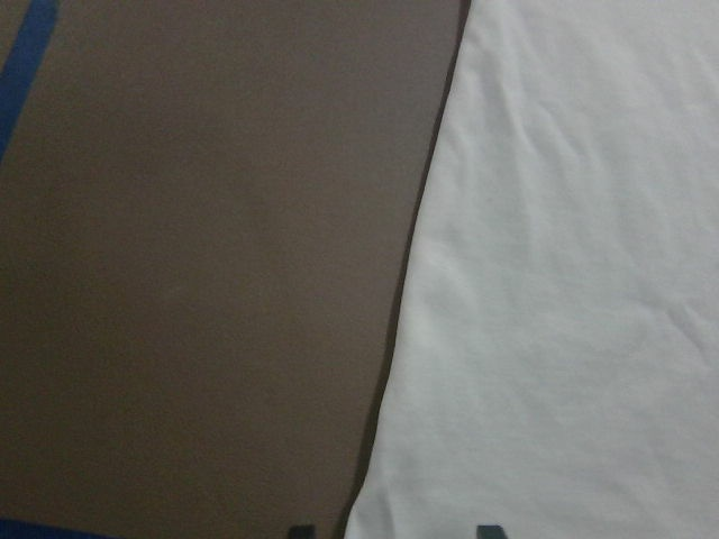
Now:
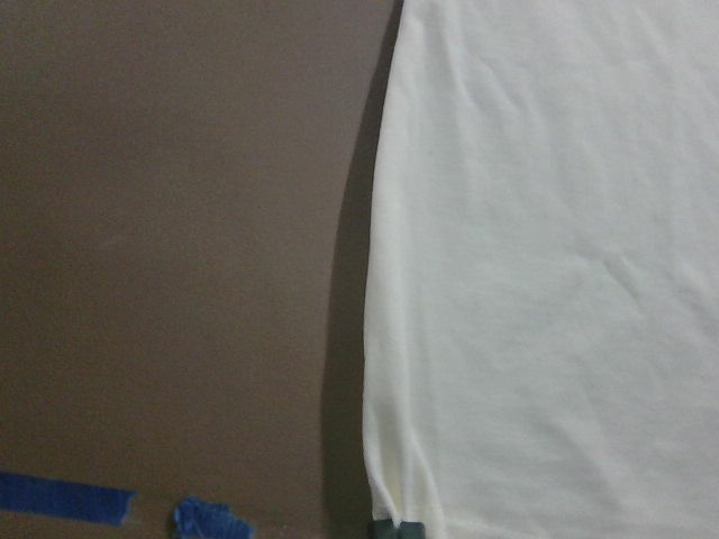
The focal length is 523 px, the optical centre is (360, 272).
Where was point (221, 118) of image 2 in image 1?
[283, 166]
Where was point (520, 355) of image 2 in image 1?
[584, 409]
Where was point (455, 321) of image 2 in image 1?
[518, 374]
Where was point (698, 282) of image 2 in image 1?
out of view
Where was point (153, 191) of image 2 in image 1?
[216, 240]
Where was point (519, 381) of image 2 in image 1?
[584, 436]
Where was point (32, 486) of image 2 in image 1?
out of view
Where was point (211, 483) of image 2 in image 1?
out of view
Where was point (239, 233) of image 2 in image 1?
[301, 282]
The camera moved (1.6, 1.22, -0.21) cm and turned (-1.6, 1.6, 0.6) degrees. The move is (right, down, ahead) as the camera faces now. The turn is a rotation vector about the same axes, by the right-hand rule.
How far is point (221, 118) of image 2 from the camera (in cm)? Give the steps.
Match in image 1: (283, 166)
Lens distortion: small
Corrected for the turn = (283, 166) rotated by (1.6, -1.6, -0.6) degrees = (266, 151)
Parallax in x = 266 - 221 = 45 px
Pixels from centre = 266 - 360 = -94 px
Depth = (focal length × move right - pixels from centre × move ahead) / parallax = (523 × 1.6 - (-94) × (-0.21)) / 45 = (836.8 - 19.74) / 45 = 817.06 / 45 = 18.2 cm
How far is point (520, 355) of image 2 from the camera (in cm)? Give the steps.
Match in image 1: (584, 409)
Lens distortion: small
Corrected for the turn = (584, 409) rotated by (1.6, -1.6, -0.6) degrees = (567, 390)
Parallax in x = 567 - 520 = 47 px
Pixels from centre = 567 - 360 = 207 px
Depth = (focal length × move right - pixels from centre × move ahead) / parallax = (523 × 1.6 - 207 × (-0.21)) / 47 = (836.8 - (-43.47)) / 47 = 880.27 / 47 = 18.7 cm
